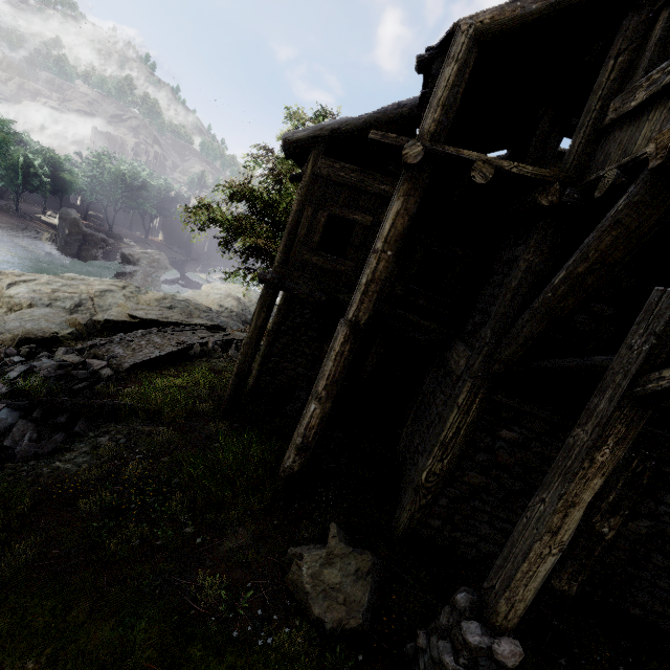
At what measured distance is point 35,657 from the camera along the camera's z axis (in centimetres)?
311

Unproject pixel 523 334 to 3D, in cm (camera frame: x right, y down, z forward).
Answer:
(248, -1, 440)

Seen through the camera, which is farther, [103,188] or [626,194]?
[103,188]

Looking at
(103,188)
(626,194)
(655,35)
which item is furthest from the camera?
(103,188)

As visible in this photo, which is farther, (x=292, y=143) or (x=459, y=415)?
(x=292, y=143)

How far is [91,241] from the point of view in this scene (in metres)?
42.9

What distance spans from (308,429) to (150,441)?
12.2 ft

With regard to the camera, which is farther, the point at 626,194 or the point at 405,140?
the point at 405,140

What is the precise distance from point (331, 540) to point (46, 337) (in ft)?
42.2

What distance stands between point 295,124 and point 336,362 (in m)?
13.2

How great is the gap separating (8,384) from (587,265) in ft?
37.6

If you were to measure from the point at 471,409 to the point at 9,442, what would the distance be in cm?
846

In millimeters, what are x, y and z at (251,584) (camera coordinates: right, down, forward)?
(-1125, 3374, 4527)

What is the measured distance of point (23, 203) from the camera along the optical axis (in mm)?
50000

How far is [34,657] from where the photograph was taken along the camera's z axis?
3.19 m

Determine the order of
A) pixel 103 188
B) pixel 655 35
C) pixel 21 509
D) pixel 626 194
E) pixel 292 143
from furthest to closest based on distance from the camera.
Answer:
pixel 103 188
pixel 292 143
pixel 21 509
pixel 655 35
pixel 626 194

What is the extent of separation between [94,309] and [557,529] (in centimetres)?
2093

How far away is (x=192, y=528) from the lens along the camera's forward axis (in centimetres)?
521

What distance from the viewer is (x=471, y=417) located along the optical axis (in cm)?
529

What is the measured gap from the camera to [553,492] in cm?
310

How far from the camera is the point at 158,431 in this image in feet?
25.8

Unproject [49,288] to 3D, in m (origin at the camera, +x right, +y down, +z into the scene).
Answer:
(-14.61, -2.39, 17.16)

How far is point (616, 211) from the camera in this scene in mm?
3203
